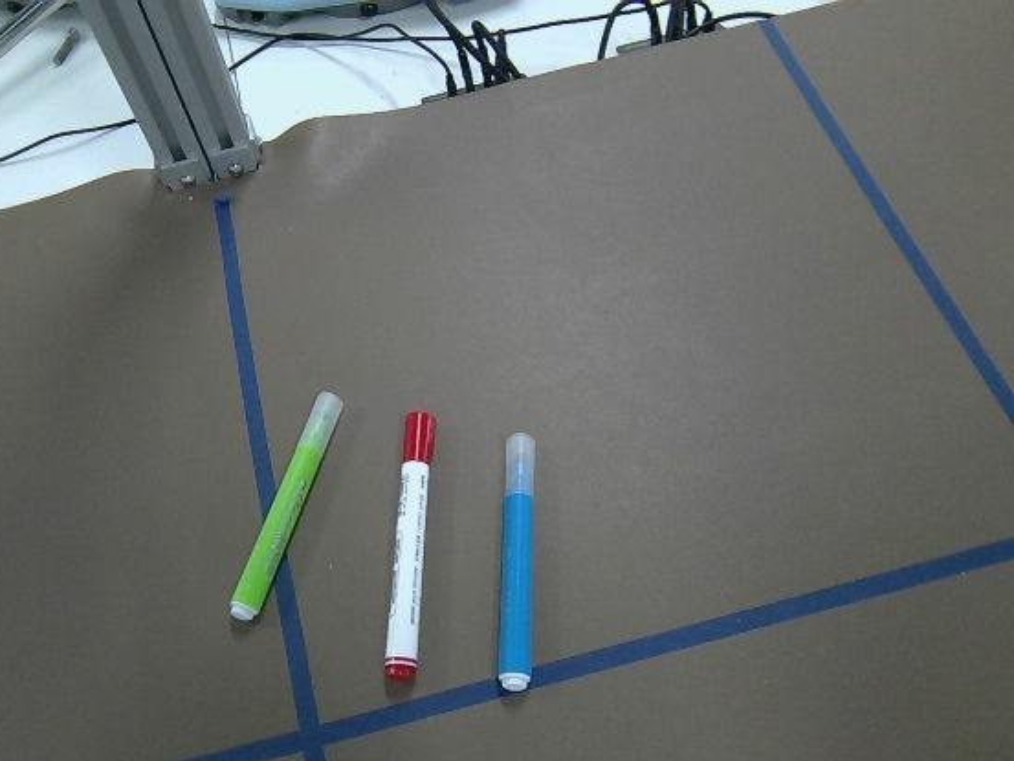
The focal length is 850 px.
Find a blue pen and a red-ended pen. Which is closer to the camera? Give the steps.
Blue pen: at (514, 677), depth ≈ 39.8 cm
Red-ended pen: at (420, 422), depth ≈ 46.7 cm
Comparison: 39.8 < 46.7
Closer to the camera: blue pen
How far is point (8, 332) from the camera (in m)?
0.542
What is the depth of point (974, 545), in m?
0.417
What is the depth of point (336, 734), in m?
0.407
